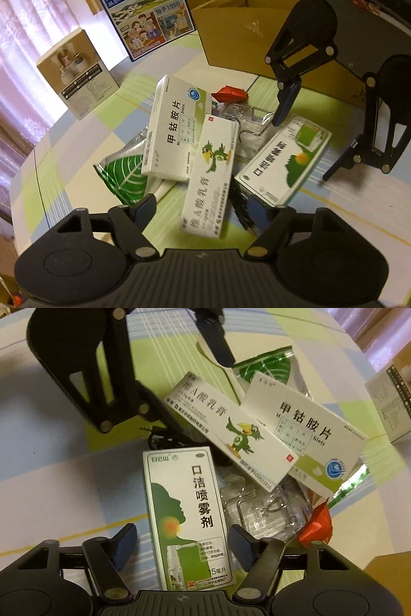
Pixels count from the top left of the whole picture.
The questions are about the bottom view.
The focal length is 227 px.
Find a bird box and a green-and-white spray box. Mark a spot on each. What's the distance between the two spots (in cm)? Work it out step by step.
Bird box: pixel (231, 434), depth ≈ 16.9 cm
Green-and-white spray box: pixel (189, 516), depth ≈ 15.1 cm
Offset across the image ≈ 6.7 cm
Depth offset = 16.9 - 15.1 = 1.8 cm
Total distance = sqrt(offset across the image^2 + depth offset^2) = sqrt(6.7^2 + 1.8^2) = 6.9 cm
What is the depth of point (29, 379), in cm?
19.6
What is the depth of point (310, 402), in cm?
15.9
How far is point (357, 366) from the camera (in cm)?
33.2
